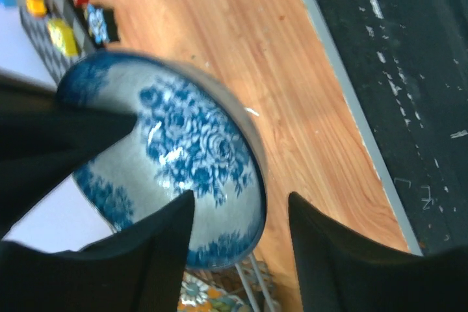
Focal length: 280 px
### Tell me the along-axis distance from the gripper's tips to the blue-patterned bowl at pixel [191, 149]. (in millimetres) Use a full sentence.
Depth-wise, along the approach, the blue-patterned bowl at pixel [191, 149] lies in front of the fingers by 35 millimeters.

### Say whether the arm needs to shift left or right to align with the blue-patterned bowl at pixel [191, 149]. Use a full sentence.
For alignment with the blue-patterned bowl at pixel [191, 149], the direction of travel is left.

